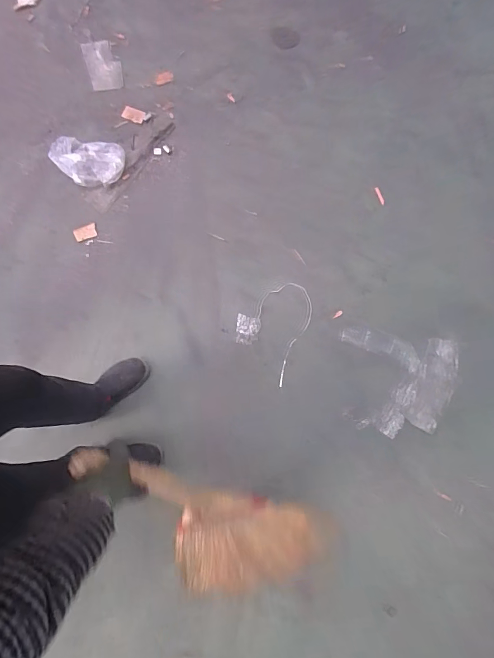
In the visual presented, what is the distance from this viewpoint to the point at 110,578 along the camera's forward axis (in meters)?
1.009

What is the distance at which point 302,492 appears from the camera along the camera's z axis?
1096mm

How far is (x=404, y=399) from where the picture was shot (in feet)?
3.803

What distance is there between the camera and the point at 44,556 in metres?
0.377

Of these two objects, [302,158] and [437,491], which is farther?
[302,158]

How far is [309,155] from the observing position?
1.328m

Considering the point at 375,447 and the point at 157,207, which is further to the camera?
the point at 157,207

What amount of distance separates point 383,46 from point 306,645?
2040 mm

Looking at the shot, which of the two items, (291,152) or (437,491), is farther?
(291,152)

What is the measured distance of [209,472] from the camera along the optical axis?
108.6 cm

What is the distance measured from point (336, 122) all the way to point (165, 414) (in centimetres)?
120.2

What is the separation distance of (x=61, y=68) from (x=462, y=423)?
1.886 m

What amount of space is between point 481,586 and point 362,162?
140.4cm

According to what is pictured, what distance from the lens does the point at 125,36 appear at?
1.387 metres

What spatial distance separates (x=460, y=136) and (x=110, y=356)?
1498 mm

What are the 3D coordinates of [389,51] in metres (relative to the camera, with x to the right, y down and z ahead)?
(0.551, -1.076, 1.415)

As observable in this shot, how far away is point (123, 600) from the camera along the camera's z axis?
101.0 centimetres

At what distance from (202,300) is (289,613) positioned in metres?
0.951

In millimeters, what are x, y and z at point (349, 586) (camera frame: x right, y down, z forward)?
(288, 725, 1028)

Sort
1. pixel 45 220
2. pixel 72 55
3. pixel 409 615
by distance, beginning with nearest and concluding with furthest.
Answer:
1. pixel 409 615
2. pixel 45 220
3. pixel 72 55

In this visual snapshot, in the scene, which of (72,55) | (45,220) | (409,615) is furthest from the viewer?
(72,55)

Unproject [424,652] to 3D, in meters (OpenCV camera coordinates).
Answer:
(0.477, 0.871, 0.983)

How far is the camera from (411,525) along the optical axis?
1.081 metres
